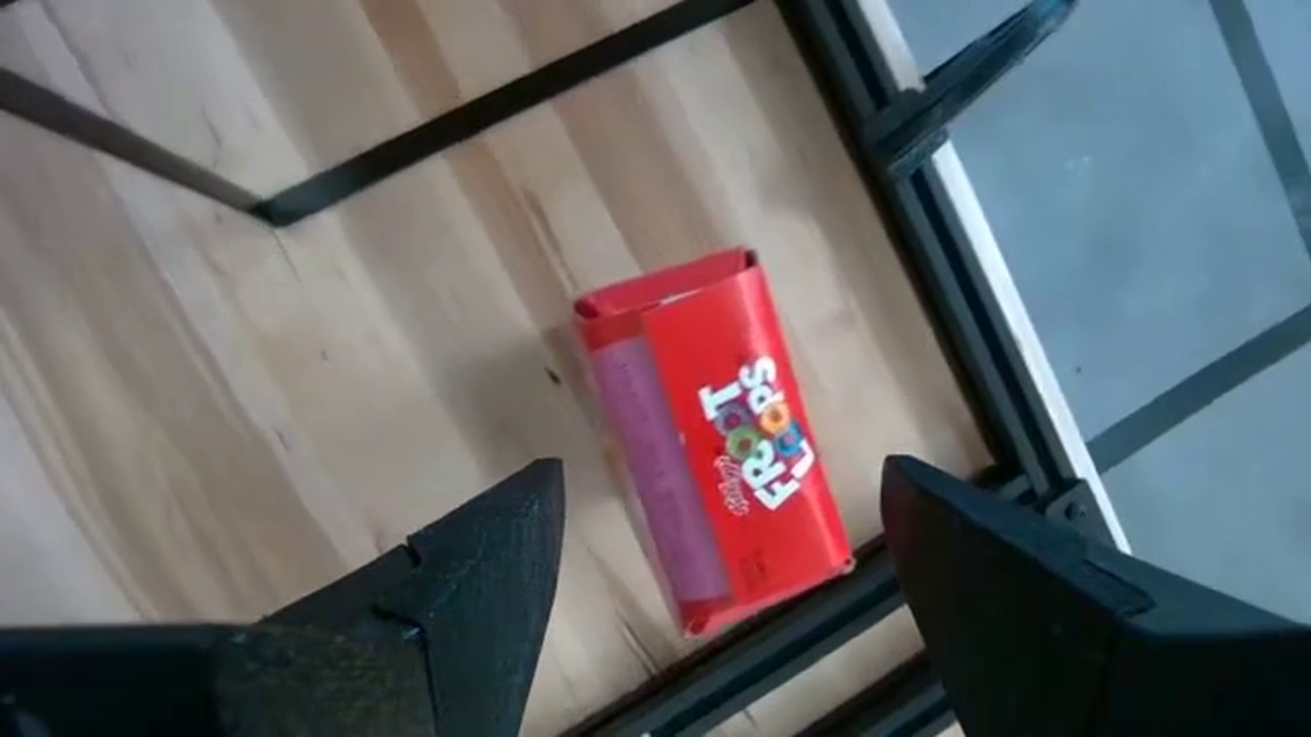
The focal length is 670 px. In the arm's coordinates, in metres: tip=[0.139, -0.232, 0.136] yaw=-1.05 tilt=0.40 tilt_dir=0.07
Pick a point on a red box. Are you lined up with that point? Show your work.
Red box: at (699, 392)
Spot straight below the gripper: (697, 462)
Gap right in the picture ~ 0.000 m
Gap up in the picture ~ 0.015 m
Picture right, in the arm's axes = (cos(yaw), sin(yaw)) = (cos(-1.05), sin(-1.05)) = (0.498, -0.867)
Picture up, in the arm's axes = (-sin(yaw), cos(yaw)) = (0.867, 0.498)
Move = gap right * picture right + gap up * picture up = 0.000 * (0.498, -0.867) + 0.015 * (0.867, 0.498) = (0.013, 0.007) m
Goal = tip + move = (0.139, -0.232) + (0.013, 0.007) = (0.152, -0.225) m
Length of the move = sqrt(0.013**2 + 0.007**2) = 0.015 m
Lined up (within 0.02 m)? 0.015 < 0.02, so yes
